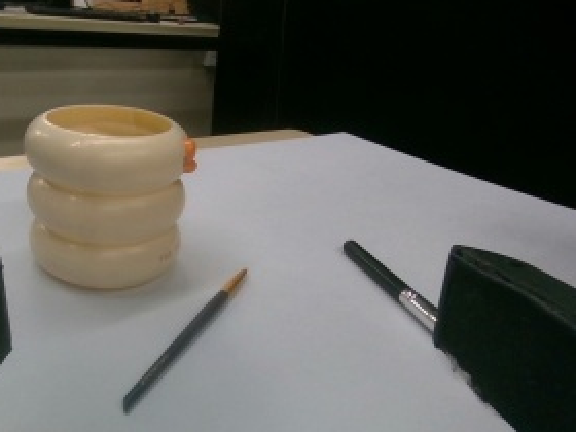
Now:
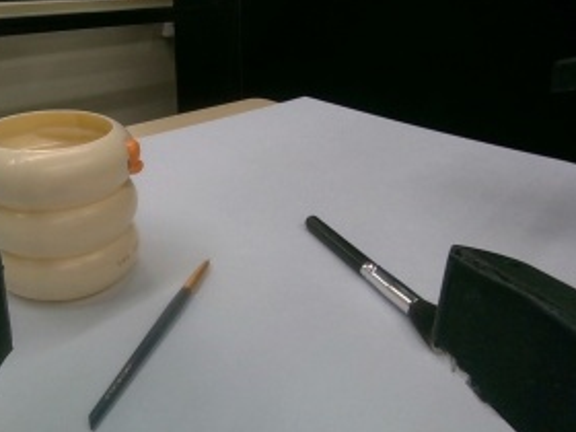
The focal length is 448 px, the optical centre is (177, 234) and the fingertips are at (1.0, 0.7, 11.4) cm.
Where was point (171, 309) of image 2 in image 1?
[208, 309]
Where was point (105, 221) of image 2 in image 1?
[154, 215]
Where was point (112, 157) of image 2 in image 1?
[169, 152]
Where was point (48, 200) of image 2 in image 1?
[105, 184]
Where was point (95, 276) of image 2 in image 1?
[136, 269]
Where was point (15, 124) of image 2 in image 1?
[76, 114]
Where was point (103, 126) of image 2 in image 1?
[160, 125]
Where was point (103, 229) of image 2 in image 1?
[151, 222]
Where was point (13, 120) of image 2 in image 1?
[74, 110]
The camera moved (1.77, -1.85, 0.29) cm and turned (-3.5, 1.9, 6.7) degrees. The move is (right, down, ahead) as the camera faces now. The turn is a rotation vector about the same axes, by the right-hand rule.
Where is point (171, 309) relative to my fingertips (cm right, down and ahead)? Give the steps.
In image 1: (208, 309)
Lens distortion: small
Without the rotation = (208, 309) rotated by (3.5, -1.9, -6.7) degrees = (200, 278)
Disparity in y = 278 - 309 = -31 px
Pixels from centre = 278 - 234 = 44 px
Depth = (focal length * move down - pixels from centre * move ahead) / disparity = (448 * (-1.85) - 44 * 0.29) / (-31) = (-828.8 - 12.76) / (-31) = -841.56 / (-31) = 27.1 cm
Right of the camera = (x - centre x) * depth / focal length = (171 - 177) * 27.1 / 448 = -0.4 cm
Down from the camera = (y - centre y) * depth / focal length = (309 - 234) * 27.1 / 448 = 4.5 cm
From the fingertips = (right, down, depth) - fingertips = (-0.4, 4.5, 27.1) - (1.0, 0.7, 11.4) = (-1.4, 3.8, 15.7) cm
Between the fingers? no
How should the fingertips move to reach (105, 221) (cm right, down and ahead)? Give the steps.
In image 1: (154, 215)
Lens distortion: small
Without the rotation = (154, 215) rotated by (3.5, -1.9, -6.7) degrees = (135, 191)
Disparity in x = 135 - 105 = 30 px
Pixels from centre = 135 - 177 = -42 px
Depth = (focal length * move right - pixels from centre * move ahead) / disparity = (448 * 1.77 - (-42) * 0.29) / 30 = (792.96 - (-12.18)) / 30 = 805.14 / 30 = 26.8 cm
Right of the camera = (x - centre x) * depth / focal length = (105 - 177) * 26.8 / 448 = -4.3 cm
Down from the camera = (y - centre y) * depth / focal length = (221 - 234) * 26.8 / 448 = -0.8 cm
From the fingertips = (right, down, depth) - fingertips = (-4.3, -0.8, 26.8) - (1.0, 0.7, 11.4) = (-5.3, -1.5, 15.4) cm
Between the fingers? no
